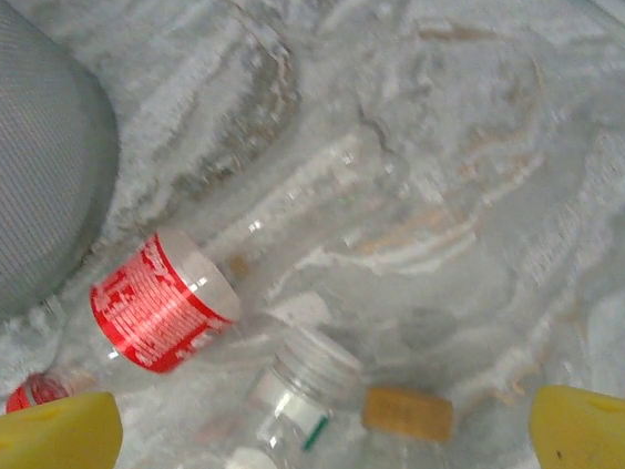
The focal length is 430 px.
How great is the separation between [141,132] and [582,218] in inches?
10.75

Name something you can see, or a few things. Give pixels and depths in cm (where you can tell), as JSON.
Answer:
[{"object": "brown-capped bottle", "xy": [408, 415], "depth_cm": 18.7}, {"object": "marbled worktop", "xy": [463, 146], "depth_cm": 24.1}, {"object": "white neck ring", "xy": [297, 391]}, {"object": "red-labelled bottle", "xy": [164, 302], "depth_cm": 19.7}]

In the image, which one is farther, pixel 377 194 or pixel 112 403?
pixel 377 194

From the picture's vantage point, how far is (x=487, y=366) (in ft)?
0.704

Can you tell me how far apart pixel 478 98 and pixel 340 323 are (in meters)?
0.149

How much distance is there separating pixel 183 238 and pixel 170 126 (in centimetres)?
10.7

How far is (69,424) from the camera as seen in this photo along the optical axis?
0.253 ft

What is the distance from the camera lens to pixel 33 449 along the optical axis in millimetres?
68

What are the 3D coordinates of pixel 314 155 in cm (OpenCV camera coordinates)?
(0.1, -4.7, 26.2)

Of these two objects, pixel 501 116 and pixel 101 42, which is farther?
pixel 101 42

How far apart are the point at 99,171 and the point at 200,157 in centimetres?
6.4

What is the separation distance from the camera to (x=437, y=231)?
0.771ft

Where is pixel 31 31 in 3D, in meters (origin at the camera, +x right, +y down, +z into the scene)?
(-0.166, -0.120, 0.260)

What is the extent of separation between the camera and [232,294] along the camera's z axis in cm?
23.9

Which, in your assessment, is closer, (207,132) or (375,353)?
(375,353)

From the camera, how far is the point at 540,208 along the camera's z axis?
0.736 feet

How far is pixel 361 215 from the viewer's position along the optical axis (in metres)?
0.247

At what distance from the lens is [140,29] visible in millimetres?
315
